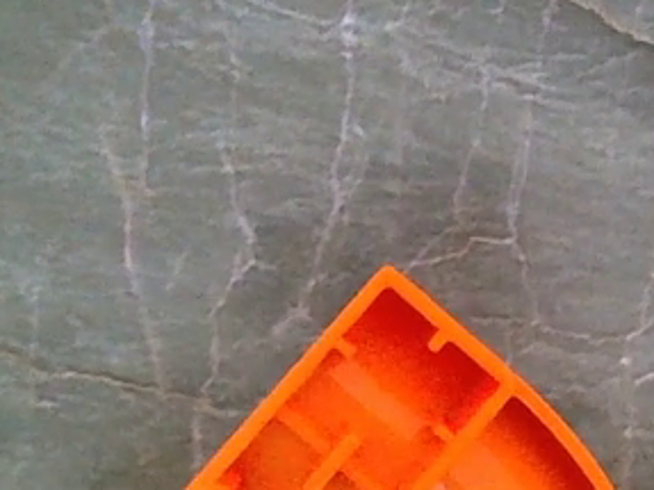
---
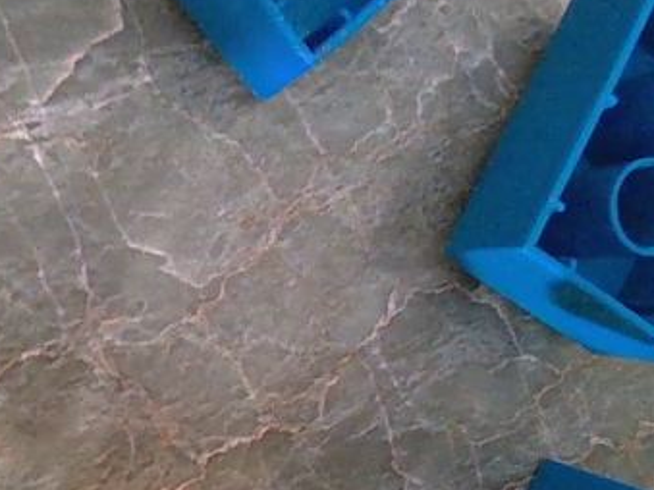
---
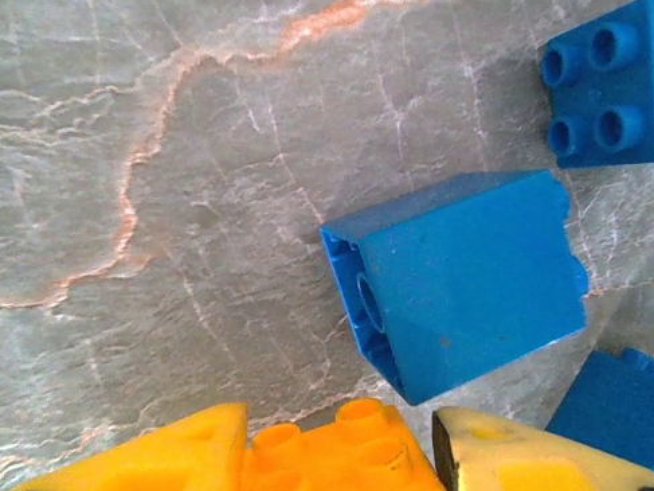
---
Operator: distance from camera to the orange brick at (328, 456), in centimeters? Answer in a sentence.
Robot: Looking through the camera, the orange brick at (328, 456) is about 8.5 centimeters away.
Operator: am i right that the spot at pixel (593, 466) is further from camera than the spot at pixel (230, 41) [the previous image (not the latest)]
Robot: yes
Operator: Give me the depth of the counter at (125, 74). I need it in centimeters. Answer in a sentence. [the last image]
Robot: The camera is separated from the counter at (125, 74) by 10.6 centimeters.
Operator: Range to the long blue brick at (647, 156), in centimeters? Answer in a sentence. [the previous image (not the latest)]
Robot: Measured from the camera, the long blue brick at (647, 156) is 11.6 centimeters away.
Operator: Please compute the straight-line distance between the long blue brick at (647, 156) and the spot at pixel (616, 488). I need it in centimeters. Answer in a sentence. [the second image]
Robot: The distance separating the long blue brick at (647, 156) and the spot at pixel (616, 488) is roughly 4.7 centimeters.
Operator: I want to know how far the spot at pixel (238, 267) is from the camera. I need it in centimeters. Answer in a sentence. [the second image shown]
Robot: The spot at pixel (238, 267) lies at roughly 10.9 centimeters from the camera.
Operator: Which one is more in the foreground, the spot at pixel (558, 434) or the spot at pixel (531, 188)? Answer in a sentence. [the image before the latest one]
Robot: From the camera's viewpoint, the closer of the spot at pixel (558, 434) and the spot at pixel (531, 188) is the spot at pixel (531, 188).
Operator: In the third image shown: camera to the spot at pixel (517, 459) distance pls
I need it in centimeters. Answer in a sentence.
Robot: The range from the camera to the spot at pixel (517, 459) is 6.9 centimeters.
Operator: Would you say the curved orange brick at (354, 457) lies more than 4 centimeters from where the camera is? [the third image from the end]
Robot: yes
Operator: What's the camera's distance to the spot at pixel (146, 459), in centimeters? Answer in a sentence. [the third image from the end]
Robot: The estimated depth of the spot at pixel (146, 459) from the camera is 9.6 centimeters.
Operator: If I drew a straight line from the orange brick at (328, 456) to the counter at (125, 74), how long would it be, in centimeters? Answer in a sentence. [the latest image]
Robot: distance from the orange brick at (328, 456) to the counter at (125, 74) is roughly 8.2 centimeters
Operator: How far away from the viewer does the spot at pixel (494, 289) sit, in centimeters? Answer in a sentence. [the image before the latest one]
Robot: From the lens, the spot at pixel (494, 289) is about 12.6 centimeters away.
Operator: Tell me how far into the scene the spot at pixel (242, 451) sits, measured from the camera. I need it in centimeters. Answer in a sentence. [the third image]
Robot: The spot at pixel (242, 451) appears at a camera distance of 7.4 centimeters.
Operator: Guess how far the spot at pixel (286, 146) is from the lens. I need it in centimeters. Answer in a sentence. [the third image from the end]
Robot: The spot at pixel (286, 146) lies at roughly 9.6 centimeters from the camera.
